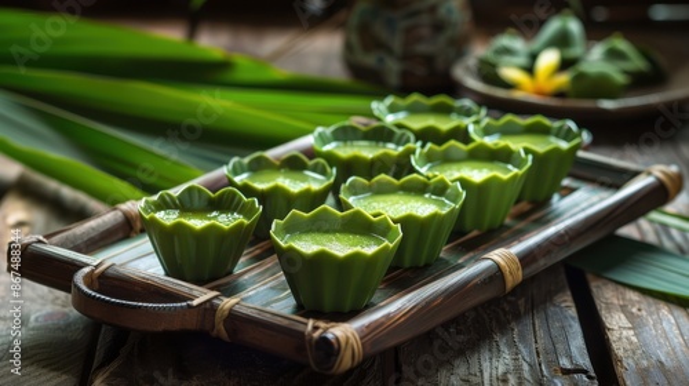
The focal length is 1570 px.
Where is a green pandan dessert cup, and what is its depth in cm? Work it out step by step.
Location: (334, 257)
Endpoints: (279, 259), (394, 252)
Size in the image = sqrt((394 - 279)^2 + (259 - 252)^2) = 115 px
True size ≈ 5.9 cm
Depth = focal length * true size / size in the image = 1570 * 5.9 / 115 = 80.5 cm
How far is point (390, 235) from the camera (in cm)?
82.2
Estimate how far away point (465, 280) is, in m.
0.812
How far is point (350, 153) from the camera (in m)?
0.948
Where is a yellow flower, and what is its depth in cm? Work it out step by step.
Location: (540, 75)
Endpoints: (502, 77), (568, 73)
Size in the image = sqrt((568 - 502)^2 + (77 - 73)^2) = 66 px
True size ≈ 5.5 cm
Depth = focal length * true size / size in the image = 1570 * 5.5 / 66 = 130.8 cm
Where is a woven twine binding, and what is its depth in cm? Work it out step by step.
Location: (343, 345)
Endpoints: (306, 327), (360, 360)
Size in the image = sqrt((360 - 306)^2 + (360 - 327)^2) = 63 px
True size ≈ 3.0 cm
Depth = focal length * true size / size in the image = 1570 * 3.0 / 63 = 74.8 cm
